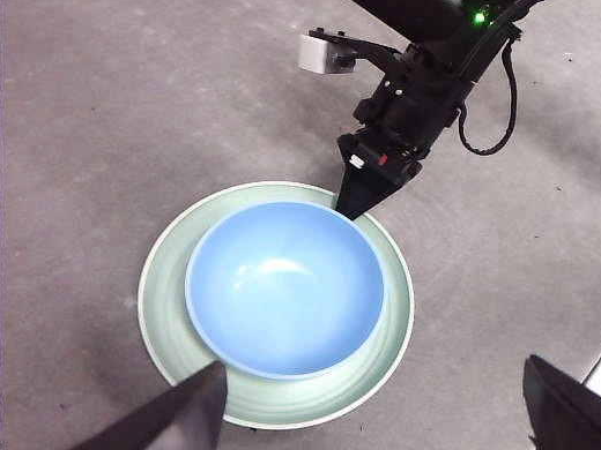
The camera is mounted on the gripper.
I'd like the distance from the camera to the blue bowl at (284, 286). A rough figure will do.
42 cm.

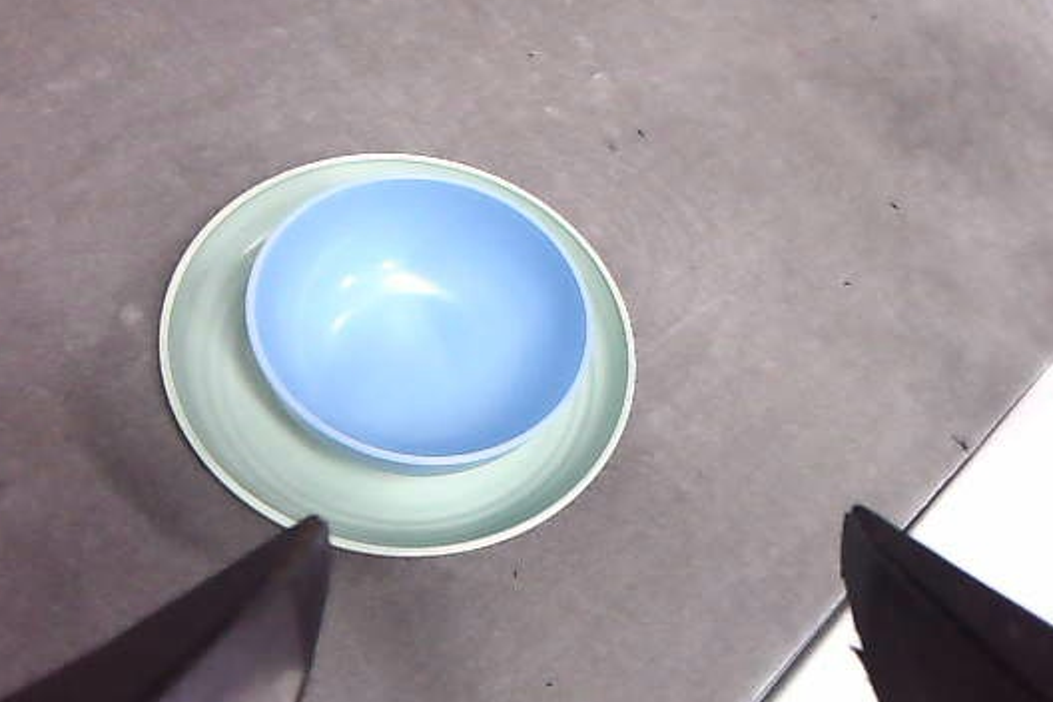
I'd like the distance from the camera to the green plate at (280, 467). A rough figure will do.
36 cm.

